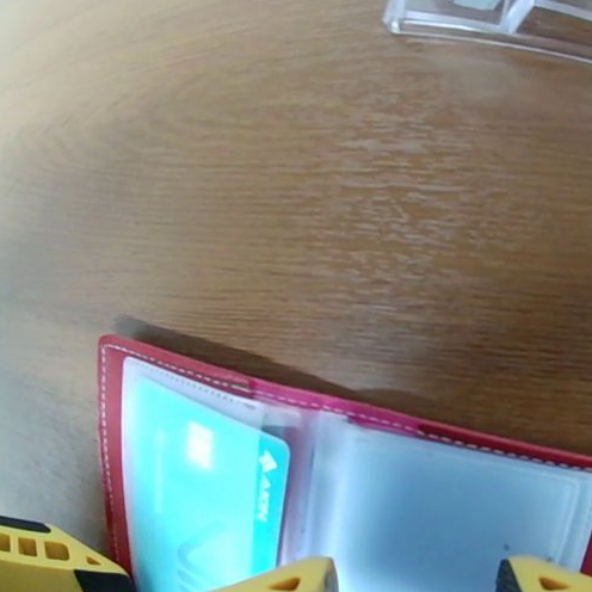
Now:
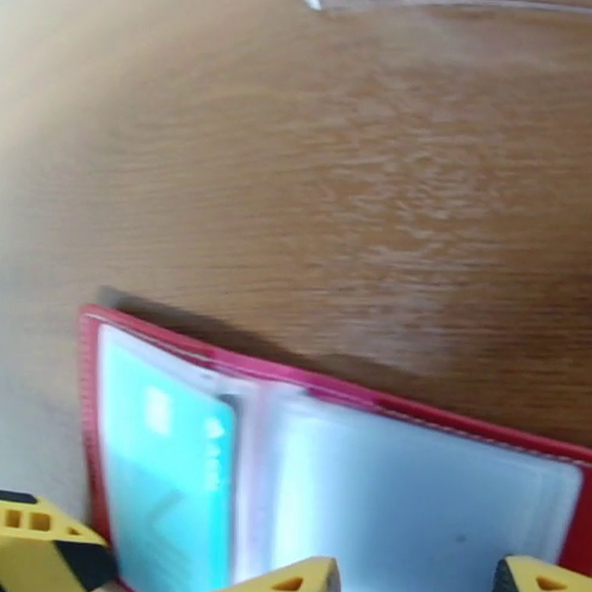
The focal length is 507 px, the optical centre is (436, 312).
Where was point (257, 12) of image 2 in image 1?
[329, 25]
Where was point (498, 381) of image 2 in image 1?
[551, 400]
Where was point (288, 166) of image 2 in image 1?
[359, 184]
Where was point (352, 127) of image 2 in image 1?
[428, 155]
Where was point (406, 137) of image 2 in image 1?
[481, 172]
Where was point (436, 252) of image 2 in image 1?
[503, 281]
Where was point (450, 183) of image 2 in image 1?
[520, 219]
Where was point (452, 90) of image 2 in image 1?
[526, 133]
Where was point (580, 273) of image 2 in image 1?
out of view
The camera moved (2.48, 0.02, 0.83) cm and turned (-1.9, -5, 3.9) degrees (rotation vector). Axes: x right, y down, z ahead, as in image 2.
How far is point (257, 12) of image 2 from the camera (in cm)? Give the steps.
In image 1: (329, 25)
Lens distortion: too large to triangulate
Depth by eye ≈ 11.4 cm
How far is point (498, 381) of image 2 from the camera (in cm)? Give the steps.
In image 1: (551, 400)
Lens distortion: small
With the camera's turn undone = (551, 400) rotated by (1.9, 5, -3.9) degrees = (603, 375)
Parallax in x = 603 − 498 = 105 px
Pixels from centre = 603 − 436 = 167 px
Depth = (focal length × move right − pixels from centre × move ahead) ÷ parallax = (507 × 2.48 − 167 × 0.83) ÷ 105 = (1257.36 − 138.61) ÷ 105 = 1118.75 ÷ 105 = 10.7 cm
